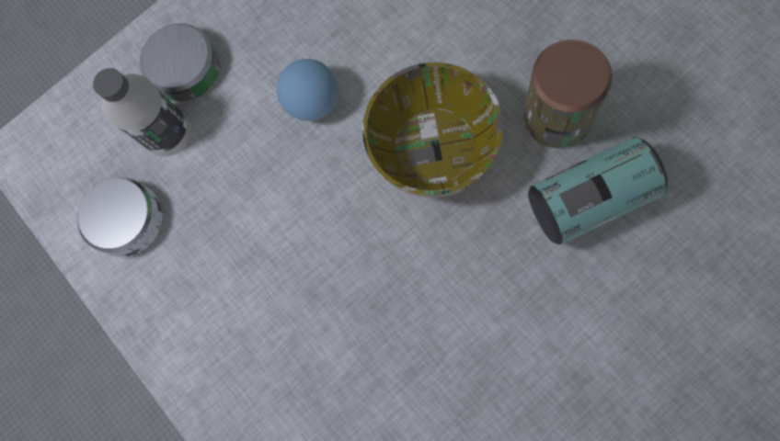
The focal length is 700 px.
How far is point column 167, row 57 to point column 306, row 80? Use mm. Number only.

178

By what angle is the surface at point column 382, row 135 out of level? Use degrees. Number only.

60

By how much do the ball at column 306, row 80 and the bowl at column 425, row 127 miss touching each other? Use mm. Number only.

47

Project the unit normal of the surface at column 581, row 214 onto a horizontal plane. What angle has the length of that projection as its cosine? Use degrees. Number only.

54

